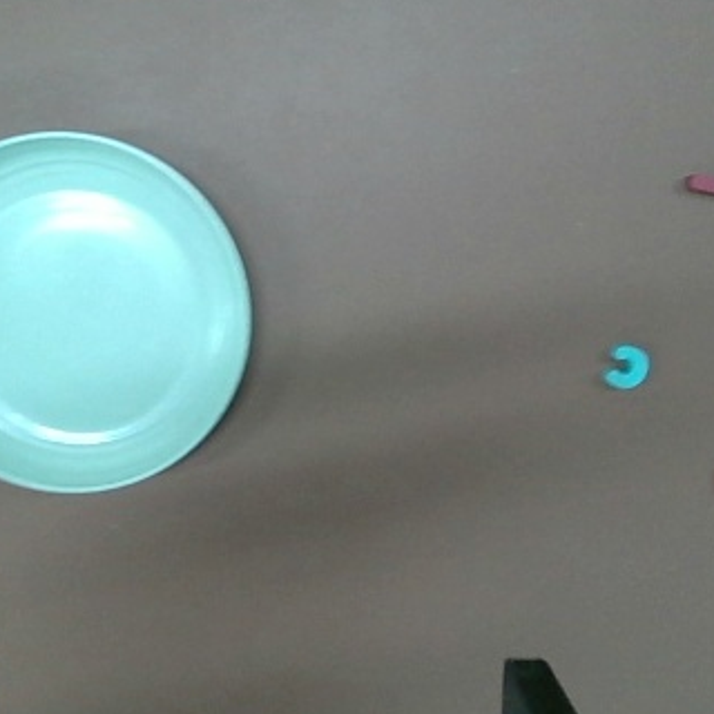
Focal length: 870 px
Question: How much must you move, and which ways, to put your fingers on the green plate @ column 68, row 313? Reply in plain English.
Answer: 4.8 in to the left, 2.2 in up and 12.8 in forward, gripper frame.

